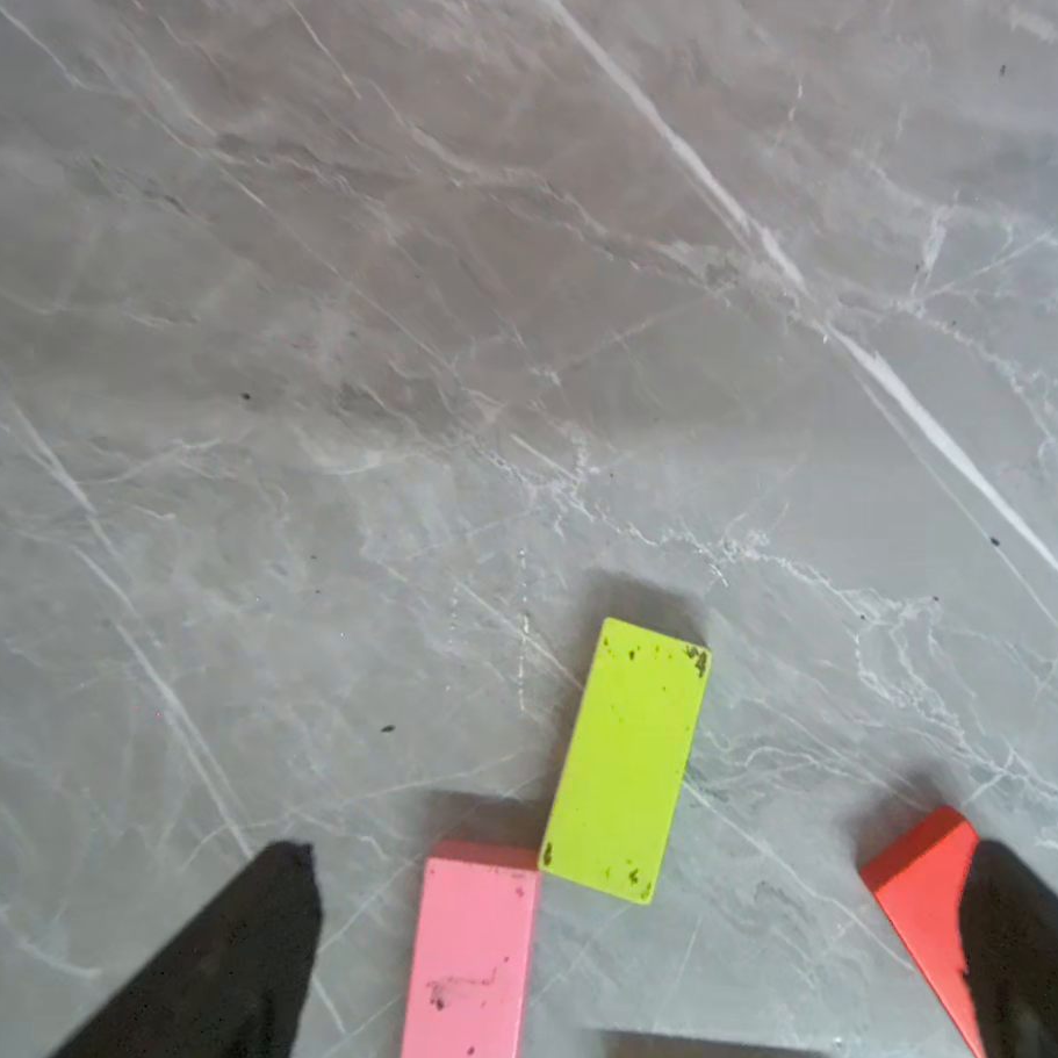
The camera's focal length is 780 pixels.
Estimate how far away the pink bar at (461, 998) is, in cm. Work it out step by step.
Real span ≈ 2.8 cm
Edge pixels: (409, 992), (523, 1007)
Span in the image = sqrt((523 - 409)^2 + (1007 - 992)^2) = 115 px
Distance from the camera = focal length * real span / span in the image = 780 * 2.8 / 115 = 19.0 cm
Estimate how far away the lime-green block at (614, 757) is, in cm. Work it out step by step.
Real span ≈ 3.0 cm
Edge pixels: (570, 746), (683, 776)
Span in the image = sqrt((683 - 570)^2 + (776 - 746)^2) = 117 px
Distance from the camera = focal length * real span / span in the image = 780 * 3.0 / 117 = 20.0 cm
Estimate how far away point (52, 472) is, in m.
0.227
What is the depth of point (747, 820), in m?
0.211
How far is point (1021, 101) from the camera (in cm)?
24.4
